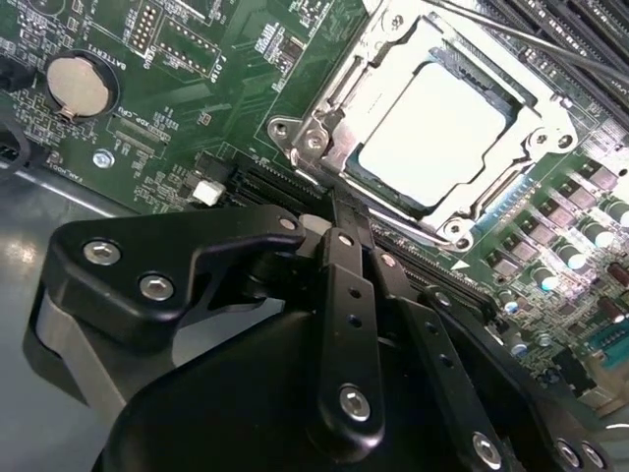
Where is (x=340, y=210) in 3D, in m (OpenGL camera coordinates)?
(0.010, 0.008, -0.145)

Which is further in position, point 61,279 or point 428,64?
point 428,64

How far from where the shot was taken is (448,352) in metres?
0.090

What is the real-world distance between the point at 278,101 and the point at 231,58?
0.071ft

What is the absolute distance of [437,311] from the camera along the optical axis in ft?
0.375

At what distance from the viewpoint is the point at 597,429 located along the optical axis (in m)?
0.199

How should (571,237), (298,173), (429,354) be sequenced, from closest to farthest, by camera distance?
(429,354)
(298,173)
(571,237)

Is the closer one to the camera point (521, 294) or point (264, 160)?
point (264, 160)

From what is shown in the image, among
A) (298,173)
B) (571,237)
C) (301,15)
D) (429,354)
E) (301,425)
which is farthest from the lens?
(571,237)

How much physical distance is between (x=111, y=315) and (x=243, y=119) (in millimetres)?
97

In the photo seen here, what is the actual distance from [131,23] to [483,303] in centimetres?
18.6

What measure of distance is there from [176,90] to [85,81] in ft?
0.098

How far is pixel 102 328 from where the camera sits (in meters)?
0.069

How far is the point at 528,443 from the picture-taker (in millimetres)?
83

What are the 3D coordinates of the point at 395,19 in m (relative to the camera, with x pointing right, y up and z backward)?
(0.026, 0.068, -0.123)

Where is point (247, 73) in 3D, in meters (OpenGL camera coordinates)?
(-0.023, 0.056, -0.137)

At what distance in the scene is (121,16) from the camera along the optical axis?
12.6 cm

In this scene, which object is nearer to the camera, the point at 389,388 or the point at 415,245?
the point at 389,388

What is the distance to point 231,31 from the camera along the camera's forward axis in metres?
0.130

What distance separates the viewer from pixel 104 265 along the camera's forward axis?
71mm

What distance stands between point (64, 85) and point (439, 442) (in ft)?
0.501

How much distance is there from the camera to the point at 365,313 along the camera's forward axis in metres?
0.090
